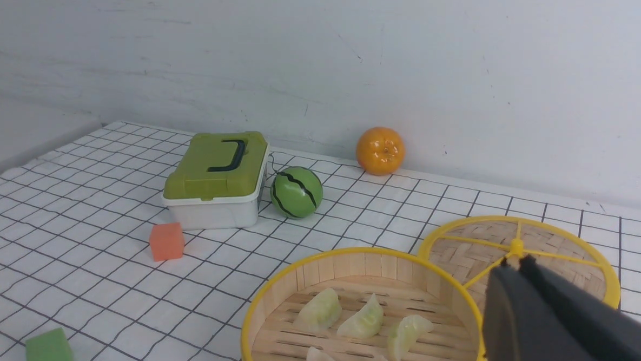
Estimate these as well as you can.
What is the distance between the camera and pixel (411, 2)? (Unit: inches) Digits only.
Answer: 27.7
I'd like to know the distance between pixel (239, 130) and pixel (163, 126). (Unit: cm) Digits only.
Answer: 21.2
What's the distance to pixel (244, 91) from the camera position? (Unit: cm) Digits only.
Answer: 93.7
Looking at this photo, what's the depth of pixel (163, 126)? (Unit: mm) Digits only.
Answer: 1091
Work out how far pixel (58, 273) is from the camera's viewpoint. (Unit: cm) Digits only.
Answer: 70.1
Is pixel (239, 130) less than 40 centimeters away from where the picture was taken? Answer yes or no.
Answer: No.
